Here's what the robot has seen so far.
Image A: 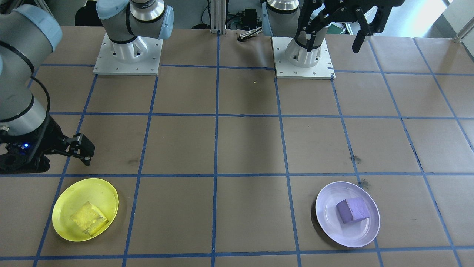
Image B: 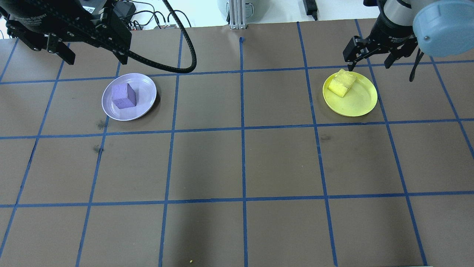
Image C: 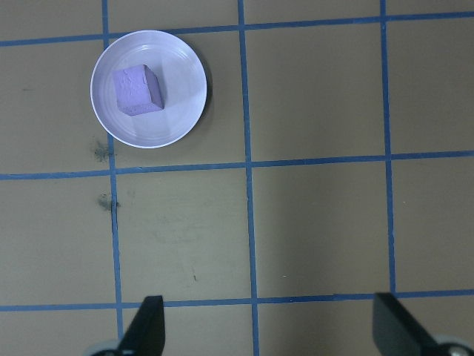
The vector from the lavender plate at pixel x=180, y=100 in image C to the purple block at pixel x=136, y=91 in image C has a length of 8.3 cm.
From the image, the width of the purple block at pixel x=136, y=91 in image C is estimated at 7.5 cm.
